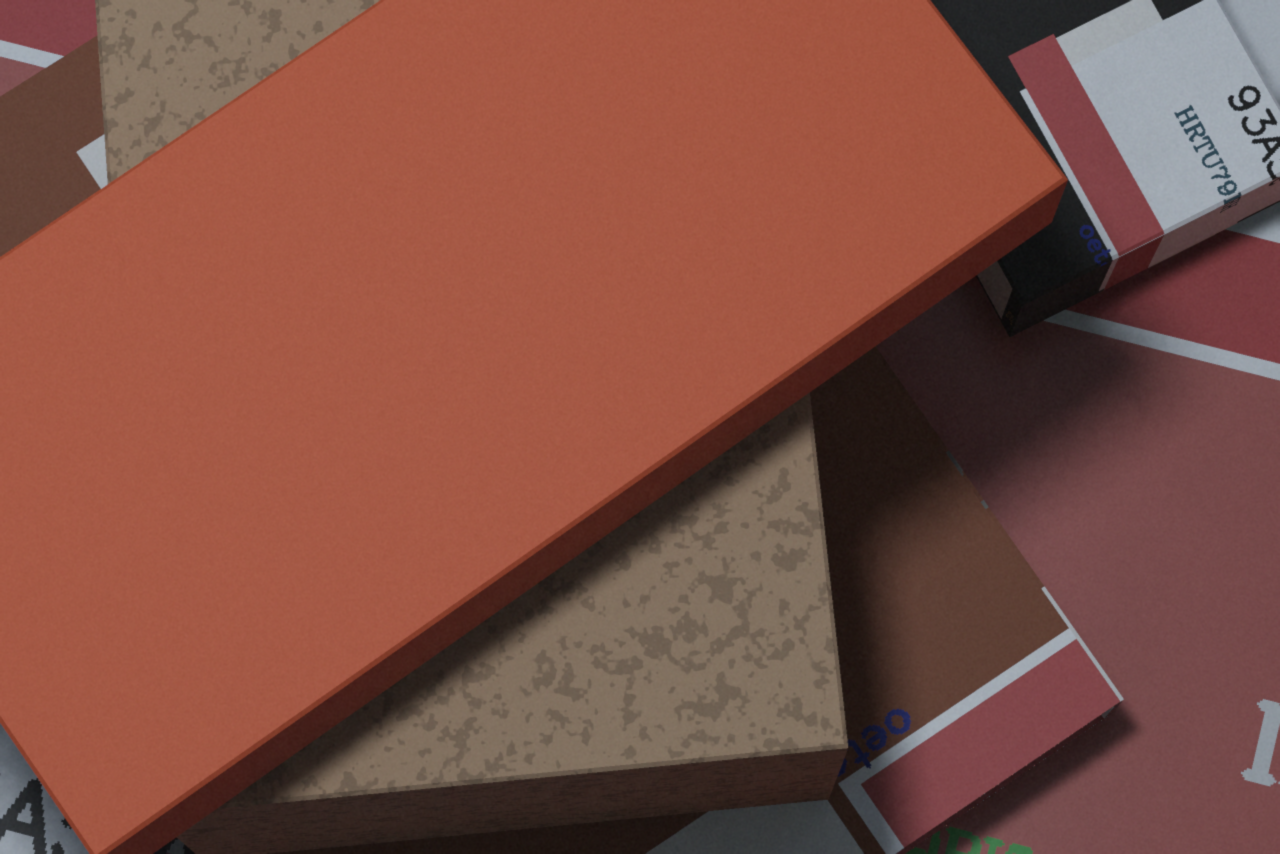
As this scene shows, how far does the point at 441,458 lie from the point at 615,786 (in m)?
0.08

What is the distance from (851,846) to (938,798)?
21 mm

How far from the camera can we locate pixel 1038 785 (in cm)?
81.4

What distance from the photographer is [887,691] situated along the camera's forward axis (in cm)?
79.4

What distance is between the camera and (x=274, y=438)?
68.8 cm

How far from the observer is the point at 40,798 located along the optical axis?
2.670ft

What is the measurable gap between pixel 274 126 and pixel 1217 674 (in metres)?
0.25

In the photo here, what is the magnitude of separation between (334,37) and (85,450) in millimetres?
90

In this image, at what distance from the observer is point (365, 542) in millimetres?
683

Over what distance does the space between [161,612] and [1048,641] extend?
20.8cm

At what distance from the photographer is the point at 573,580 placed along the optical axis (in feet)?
2.34

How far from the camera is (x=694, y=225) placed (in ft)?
2.28

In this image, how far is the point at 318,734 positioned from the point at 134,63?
138 millimetres

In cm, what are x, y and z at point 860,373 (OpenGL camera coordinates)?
(4.7, 1.1, -80.9)

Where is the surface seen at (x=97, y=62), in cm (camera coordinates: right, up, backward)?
(-11.8, 8.0, -82.4)

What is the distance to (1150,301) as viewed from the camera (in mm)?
836

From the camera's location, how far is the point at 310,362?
27.19 inches

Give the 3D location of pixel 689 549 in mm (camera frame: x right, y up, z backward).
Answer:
(9, -23, -715)
